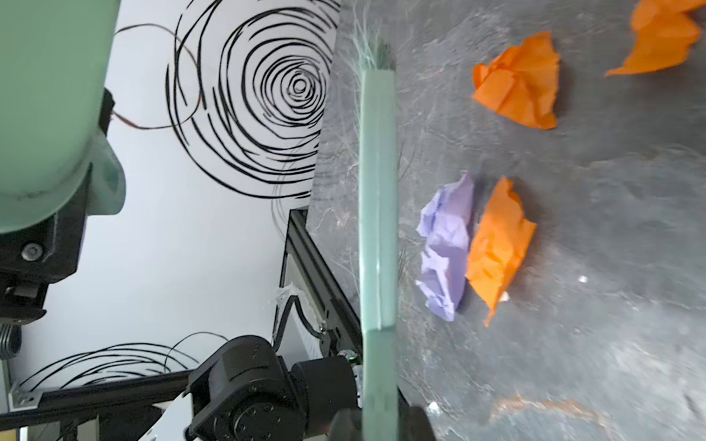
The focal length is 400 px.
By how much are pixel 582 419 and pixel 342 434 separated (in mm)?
169

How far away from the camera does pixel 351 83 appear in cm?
45.5

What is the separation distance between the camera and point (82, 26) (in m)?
0.122

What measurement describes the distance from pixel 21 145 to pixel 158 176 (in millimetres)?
508

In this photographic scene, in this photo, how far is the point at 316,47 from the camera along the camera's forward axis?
56.9 cm

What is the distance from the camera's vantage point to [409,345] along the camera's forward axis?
1.108ft

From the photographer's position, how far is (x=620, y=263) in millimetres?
177

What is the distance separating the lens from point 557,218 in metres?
0.208

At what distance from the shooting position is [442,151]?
0.300 metres

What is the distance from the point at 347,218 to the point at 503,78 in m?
0.267

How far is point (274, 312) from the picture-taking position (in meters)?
0.731

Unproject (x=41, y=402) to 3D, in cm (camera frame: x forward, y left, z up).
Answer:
(61.8, 45.0, -24.5)

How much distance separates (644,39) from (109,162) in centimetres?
24.7

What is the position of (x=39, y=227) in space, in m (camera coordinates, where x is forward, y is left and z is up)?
(0.189, 0.141, -0.002)

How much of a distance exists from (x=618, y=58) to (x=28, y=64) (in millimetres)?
222

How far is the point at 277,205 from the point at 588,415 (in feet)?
1.731

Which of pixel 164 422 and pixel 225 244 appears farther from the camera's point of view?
pixel 225 244

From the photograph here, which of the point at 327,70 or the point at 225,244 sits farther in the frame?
the point at 225,244

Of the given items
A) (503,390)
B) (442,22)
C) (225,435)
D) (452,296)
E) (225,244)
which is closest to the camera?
(503,390)

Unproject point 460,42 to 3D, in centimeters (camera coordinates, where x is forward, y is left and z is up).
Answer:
(28.0, -7.9, 12.2)

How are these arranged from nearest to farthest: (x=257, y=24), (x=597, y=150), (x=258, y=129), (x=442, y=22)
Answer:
(x=597, y=150) → (x=442, y=22) → (x=257, y=24) → (x=258, y=129)

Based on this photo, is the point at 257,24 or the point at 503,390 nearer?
the point at 503,390

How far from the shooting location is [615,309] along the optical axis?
17.9 centimetres
